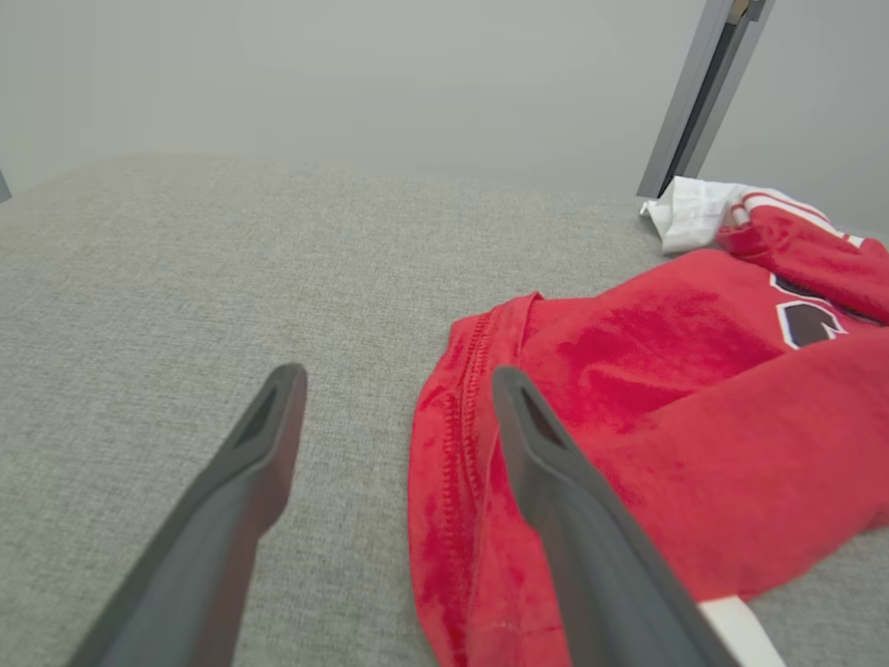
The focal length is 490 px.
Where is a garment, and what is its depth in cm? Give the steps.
Position in the image: (798, 387)
Edge pixels: (661, 267), (798, 575)
Span in pixels = √((798 - 661)² + (575 - 267)²) = 337 px
Physical span ≈ 11.9 cm
Depth = focal length · physical span / span in pixels = 490 · 11.9 / 337 = 17.3 cm
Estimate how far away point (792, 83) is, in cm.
57.0
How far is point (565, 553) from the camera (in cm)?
6.9
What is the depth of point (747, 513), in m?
0.138
